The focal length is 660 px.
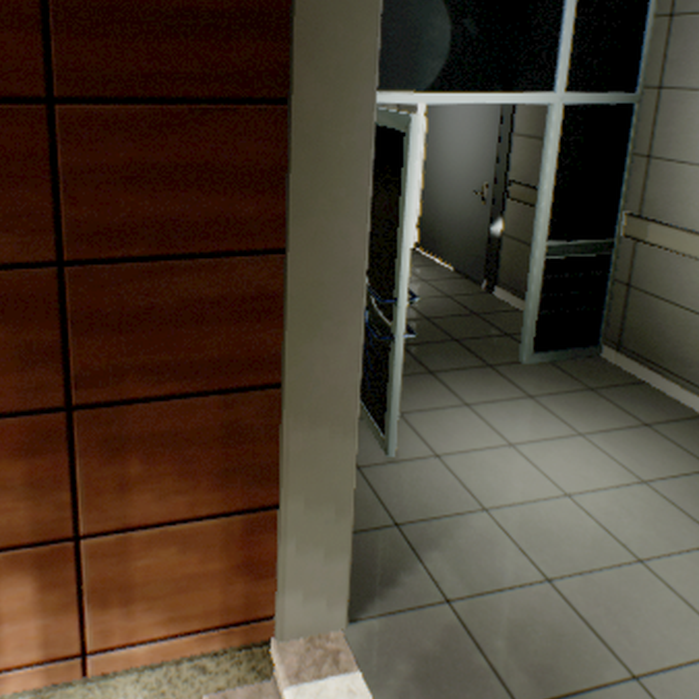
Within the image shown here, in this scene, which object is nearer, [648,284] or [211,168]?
[211,168]

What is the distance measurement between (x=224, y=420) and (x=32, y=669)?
1.15 m

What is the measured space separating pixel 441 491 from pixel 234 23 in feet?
9.06

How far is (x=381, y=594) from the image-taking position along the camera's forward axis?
3.15m

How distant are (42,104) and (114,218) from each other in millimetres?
402

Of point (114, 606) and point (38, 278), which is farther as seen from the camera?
point (114, 606)

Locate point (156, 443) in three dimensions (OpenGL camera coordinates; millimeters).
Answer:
(-684, -315, -2336)

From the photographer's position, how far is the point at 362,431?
14.3 ft

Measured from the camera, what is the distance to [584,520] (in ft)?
12.3

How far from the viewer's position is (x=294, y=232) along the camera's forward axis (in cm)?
218

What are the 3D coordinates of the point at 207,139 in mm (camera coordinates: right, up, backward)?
(-449, 663, -1969)

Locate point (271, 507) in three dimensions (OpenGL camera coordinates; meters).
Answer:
(-0.31, -0.57, -2.63)

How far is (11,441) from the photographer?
7.01 feet

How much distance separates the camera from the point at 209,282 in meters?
2.17

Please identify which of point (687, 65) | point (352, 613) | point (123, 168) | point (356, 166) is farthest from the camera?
point (687, 65)

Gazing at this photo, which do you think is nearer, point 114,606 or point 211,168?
point 211,168

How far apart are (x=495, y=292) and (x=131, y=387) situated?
5209 mm

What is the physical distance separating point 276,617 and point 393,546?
784 mm

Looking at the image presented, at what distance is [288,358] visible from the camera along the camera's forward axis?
92.9 inches

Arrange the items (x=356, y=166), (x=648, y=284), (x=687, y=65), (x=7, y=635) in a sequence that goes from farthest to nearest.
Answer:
1. (x=648, y=284)
2. (x=687, y=65)
3. (x=7, y=635)
4. (x=356, y=166)

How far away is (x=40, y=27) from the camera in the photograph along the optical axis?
1.66 m

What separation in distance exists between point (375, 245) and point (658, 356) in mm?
2442

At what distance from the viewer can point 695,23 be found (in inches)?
171
